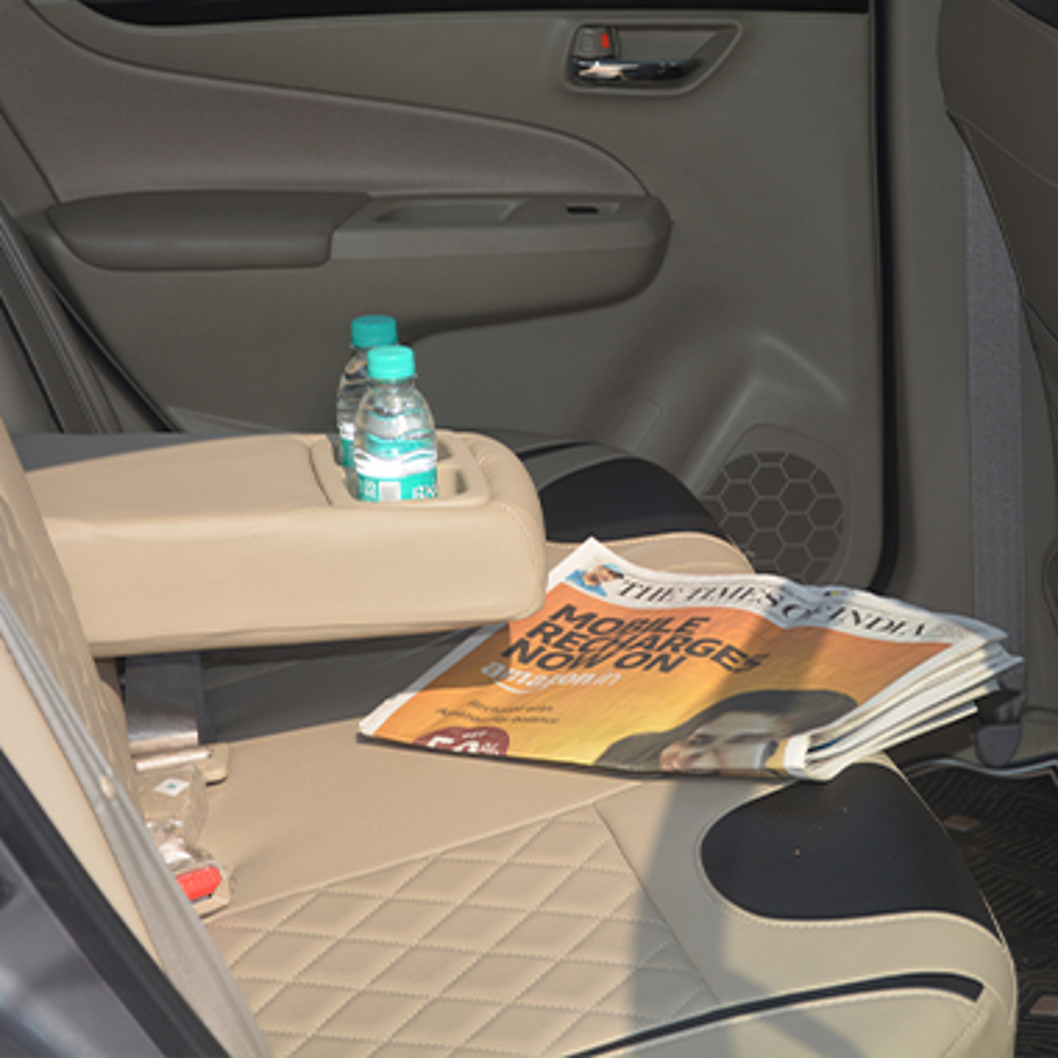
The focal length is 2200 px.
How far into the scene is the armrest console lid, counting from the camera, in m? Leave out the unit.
1.36
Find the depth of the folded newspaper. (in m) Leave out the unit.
1.45
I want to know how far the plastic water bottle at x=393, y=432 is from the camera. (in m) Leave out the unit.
1.46
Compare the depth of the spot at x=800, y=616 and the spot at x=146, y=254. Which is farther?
spot at x=146, y=254
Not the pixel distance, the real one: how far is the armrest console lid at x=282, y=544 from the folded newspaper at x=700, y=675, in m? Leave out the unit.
0.29
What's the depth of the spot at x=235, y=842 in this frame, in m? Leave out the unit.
1.34
